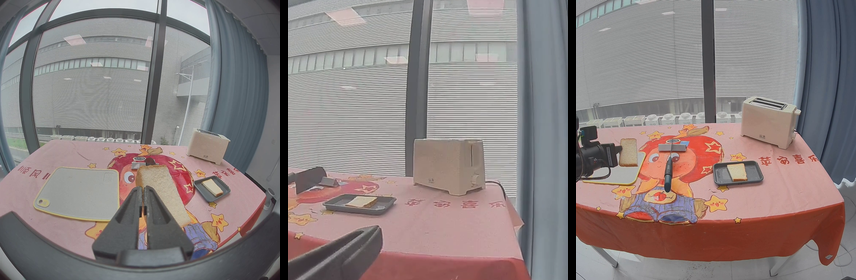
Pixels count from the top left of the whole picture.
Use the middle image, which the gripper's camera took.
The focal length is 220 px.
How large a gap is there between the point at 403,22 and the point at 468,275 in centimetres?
139.6

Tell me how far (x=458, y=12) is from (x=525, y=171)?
3.221ft

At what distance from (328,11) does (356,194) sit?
56.60 inches

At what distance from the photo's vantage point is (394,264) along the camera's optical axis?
0.320m

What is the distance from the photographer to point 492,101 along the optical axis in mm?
1181

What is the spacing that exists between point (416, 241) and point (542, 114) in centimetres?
78.9

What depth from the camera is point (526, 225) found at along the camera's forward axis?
98.7 cm

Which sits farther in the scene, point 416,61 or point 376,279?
point 416,61

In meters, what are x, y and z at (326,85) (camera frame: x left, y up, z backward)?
(0.707, 0.351, -1.494)

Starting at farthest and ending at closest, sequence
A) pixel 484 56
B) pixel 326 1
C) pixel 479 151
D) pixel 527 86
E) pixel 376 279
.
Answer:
pixel 326 1, pixel 484 56, pixel 527 86, pixel 479 151, pixel 376 279

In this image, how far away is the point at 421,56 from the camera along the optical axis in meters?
1.219

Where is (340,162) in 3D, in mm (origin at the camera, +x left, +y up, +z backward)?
(581, -149, -1499)

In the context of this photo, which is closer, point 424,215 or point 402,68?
point 424,215

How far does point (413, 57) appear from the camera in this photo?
48.02 inches

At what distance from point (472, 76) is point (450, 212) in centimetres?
90.3

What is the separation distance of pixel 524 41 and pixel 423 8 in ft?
2.082

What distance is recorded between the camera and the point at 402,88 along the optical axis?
1.342 m

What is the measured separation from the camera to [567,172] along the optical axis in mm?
836

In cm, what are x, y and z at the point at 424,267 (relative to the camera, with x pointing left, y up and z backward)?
(1.2, -18.6, -31.0)

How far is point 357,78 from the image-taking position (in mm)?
1421

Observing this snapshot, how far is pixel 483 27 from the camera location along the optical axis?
116.3 centimetres

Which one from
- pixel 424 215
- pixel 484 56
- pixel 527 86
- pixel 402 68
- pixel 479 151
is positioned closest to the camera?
pixel 424 215

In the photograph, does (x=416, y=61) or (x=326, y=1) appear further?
(x=326, y=1)
